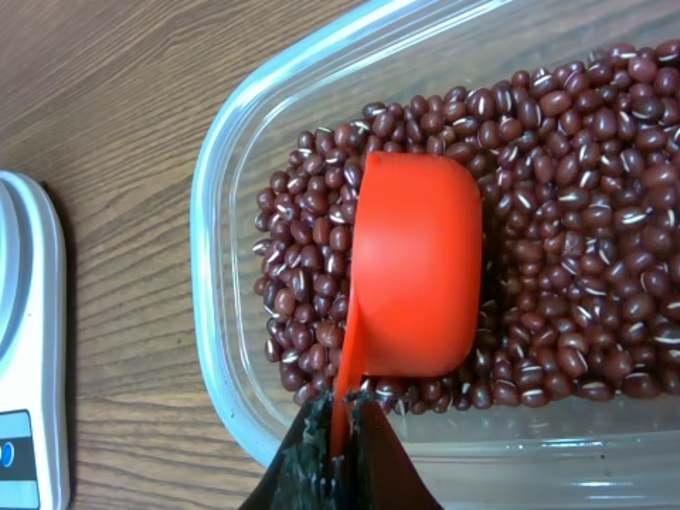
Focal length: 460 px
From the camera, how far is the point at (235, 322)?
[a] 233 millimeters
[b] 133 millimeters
b
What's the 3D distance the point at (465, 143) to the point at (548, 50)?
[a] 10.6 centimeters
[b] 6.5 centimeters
b
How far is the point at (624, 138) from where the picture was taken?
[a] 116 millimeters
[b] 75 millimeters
a
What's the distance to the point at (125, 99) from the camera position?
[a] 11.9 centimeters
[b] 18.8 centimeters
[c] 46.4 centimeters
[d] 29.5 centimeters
d
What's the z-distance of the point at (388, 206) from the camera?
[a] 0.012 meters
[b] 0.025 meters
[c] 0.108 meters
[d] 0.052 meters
c
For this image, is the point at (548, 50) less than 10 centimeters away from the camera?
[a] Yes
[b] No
b
